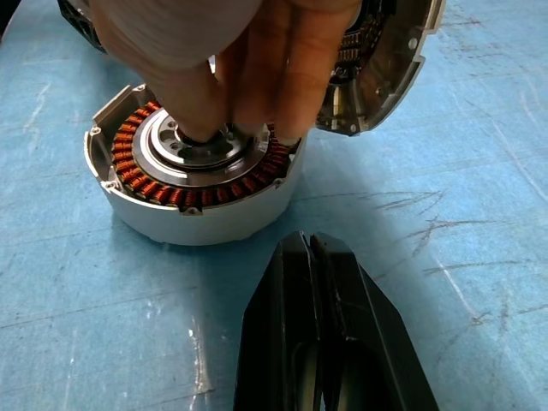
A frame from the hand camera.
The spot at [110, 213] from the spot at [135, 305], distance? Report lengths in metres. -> Around 0.046 metres.
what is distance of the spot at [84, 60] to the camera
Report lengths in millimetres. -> Estimated at 218 millimetres.
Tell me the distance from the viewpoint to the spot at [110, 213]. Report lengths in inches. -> I'd say 5.9 inches.
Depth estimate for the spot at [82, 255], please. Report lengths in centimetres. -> It's about 13.6 centimetres away.
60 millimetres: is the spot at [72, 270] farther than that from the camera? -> Yes.
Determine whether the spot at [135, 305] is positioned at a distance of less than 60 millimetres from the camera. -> No.
